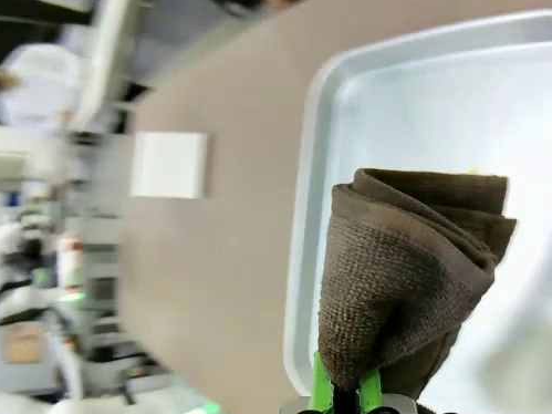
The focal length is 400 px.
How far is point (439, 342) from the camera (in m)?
0.133
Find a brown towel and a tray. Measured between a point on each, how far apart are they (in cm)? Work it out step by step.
Brown towel: pixel (417, 239), depth ≈ 10.8 cm
Tray: pixel (506, 95), depth ≈ 28.5 cm
Offset in the image plane ≈ 16.9 cm
Depth offset = 28.5 − 10.8 = 17.7 cm
Distance = √(offset in the image plane² + depth offset²) = √(16.9² + 17.7²) = 24.5 cm
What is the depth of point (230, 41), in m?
0.594
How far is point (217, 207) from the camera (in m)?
0.595
